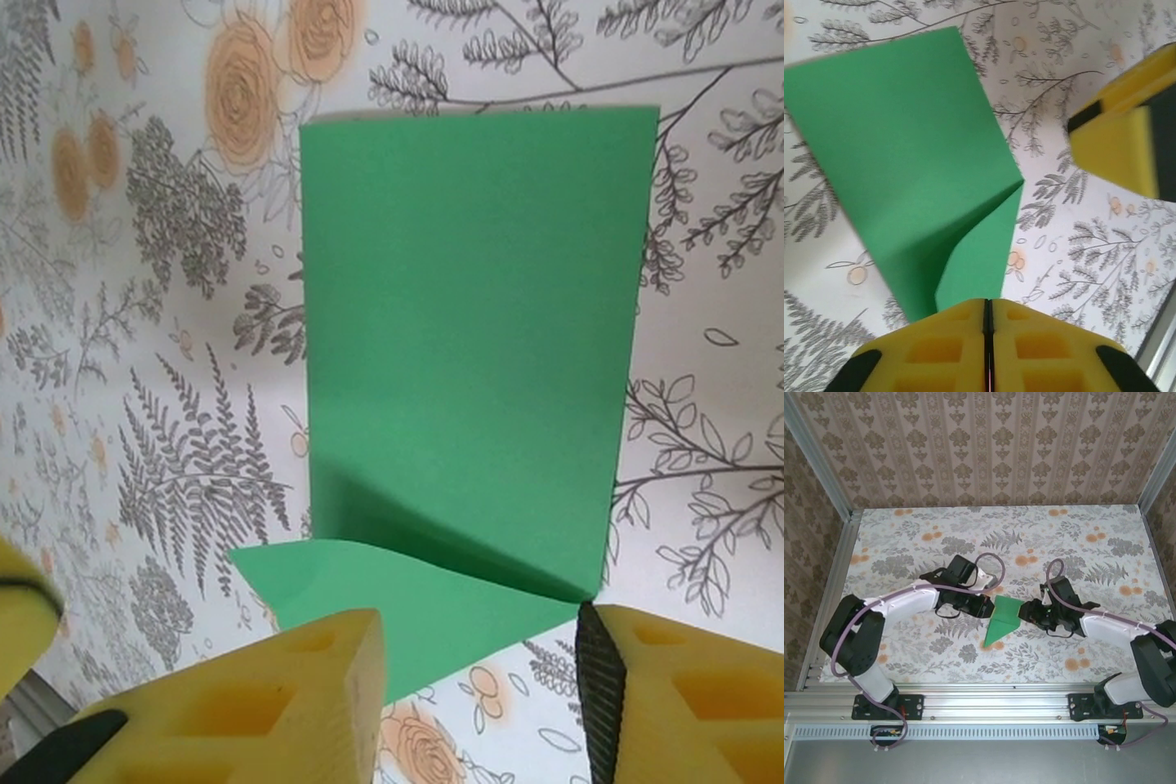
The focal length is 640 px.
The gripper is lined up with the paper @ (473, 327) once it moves 0 inches to the left and 1 inch up.
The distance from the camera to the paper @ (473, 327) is 6 inches.
